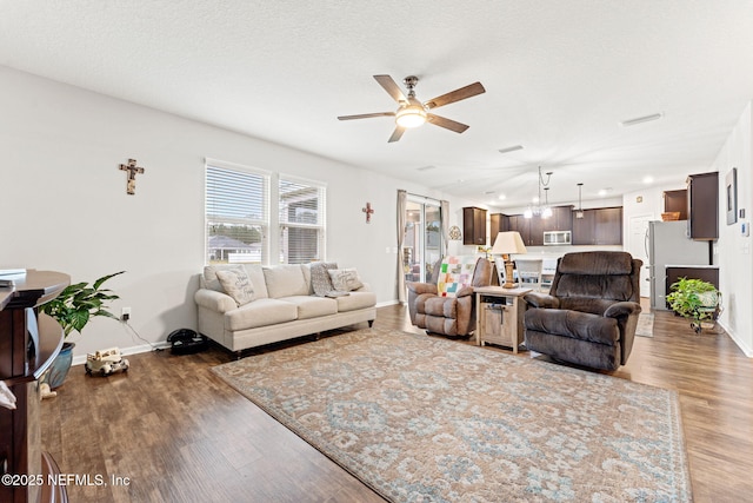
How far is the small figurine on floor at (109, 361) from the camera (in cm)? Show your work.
Edge pixels: (84, 368), (128, 360)
Physical size ≈ 39.0 cm
Apparent size = √((128 − 84)² + (368 − 360)²) = 45 px
Focal length ≈ 330 px
Distance from the camera = focal length × physical size ÷ apparent size = 330 × 39.0 ÷ 45 = 286.0 cm
